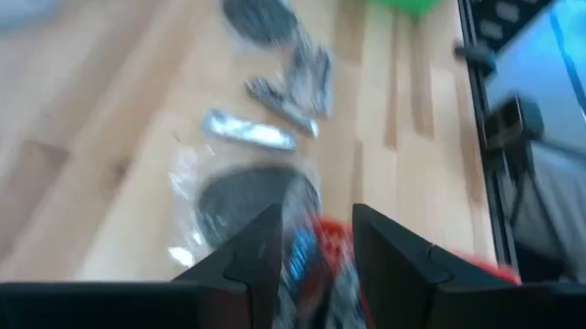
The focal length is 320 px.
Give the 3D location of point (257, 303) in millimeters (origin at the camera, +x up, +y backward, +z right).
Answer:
(-28, -64, -7)

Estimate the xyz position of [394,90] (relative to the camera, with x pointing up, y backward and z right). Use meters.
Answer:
(0.084, -0.358, 0.114)

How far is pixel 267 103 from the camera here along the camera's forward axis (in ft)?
0.998

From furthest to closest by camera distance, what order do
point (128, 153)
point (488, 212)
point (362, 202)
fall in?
point (488, 212), point (362, 202), point (128, 153)

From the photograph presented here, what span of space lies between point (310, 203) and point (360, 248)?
172 millimetres

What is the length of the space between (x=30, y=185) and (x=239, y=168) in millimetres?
151

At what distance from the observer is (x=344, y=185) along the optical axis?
284mm

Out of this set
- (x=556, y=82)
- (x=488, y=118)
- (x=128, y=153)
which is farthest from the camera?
(x=556, y=82)

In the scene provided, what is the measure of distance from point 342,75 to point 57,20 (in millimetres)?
286

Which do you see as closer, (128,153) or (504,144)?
(128,153)

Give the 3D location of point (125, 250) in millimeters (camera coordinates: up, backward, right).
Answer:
(-60, -221, -117)

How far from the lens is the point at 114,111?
0.881 ft

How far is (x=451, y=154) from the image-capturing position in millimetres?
332

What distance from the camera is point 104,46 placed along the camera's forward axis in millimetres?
298

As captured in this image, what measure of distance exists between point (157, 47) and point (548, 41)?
108.15 inches

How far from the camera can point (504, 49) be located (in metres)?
0.689

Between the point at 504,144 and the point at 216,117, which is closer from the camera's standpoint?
the point at 216,117

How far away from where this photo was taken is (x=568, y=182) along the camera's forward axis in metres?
0.624

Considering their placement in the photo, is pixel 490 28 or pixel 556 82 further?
pixel 556 82

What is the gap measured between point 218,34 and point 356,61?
0.156 meters

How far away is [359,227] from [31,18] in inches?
13.86

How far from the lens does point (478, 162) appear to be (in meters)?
0.335

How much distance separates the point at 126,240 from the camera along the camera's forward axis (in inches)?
8.82
